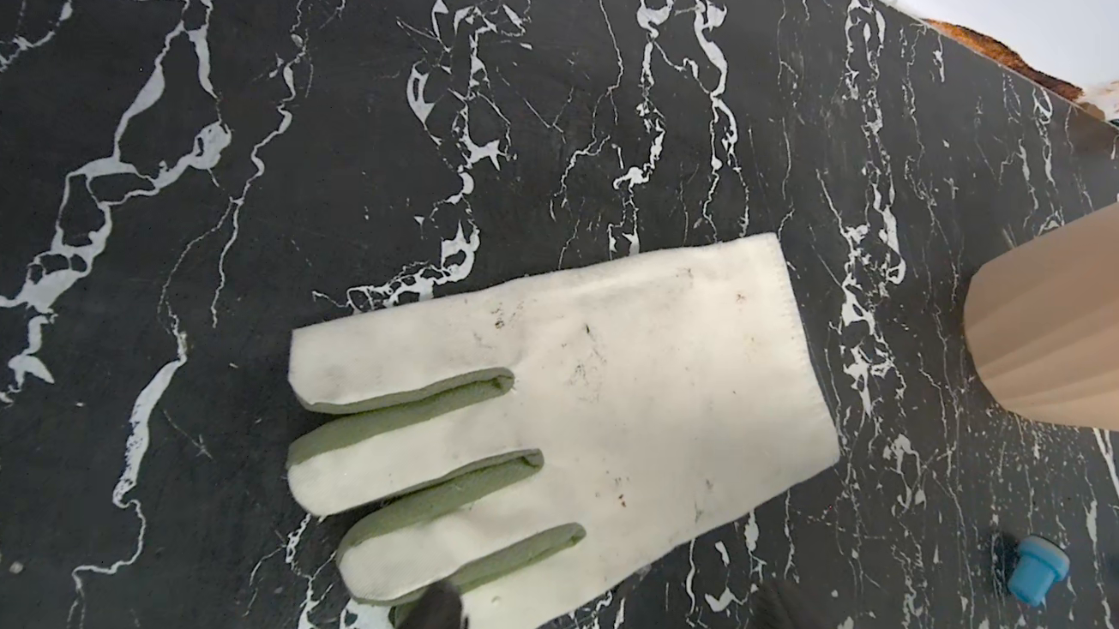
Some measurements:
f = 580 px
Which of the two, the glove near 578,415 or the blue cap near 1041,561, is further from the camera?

blue cap

